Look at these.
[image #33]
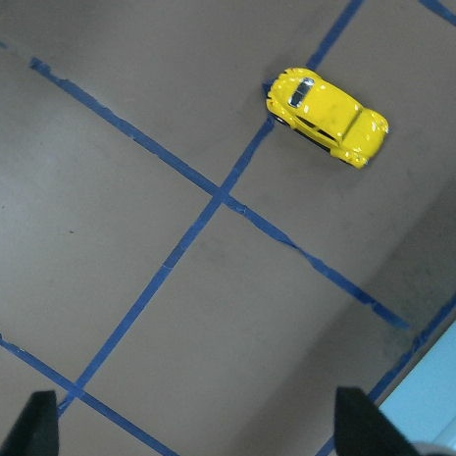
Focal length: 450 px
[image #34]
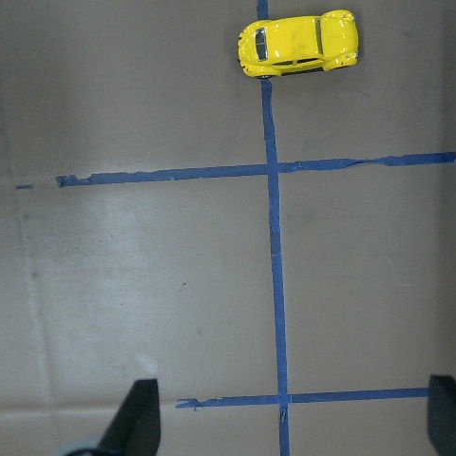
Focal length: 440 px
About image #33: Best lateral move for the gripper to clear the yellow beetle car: left.
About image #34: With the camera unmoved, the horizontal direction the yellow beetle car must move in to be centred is left.
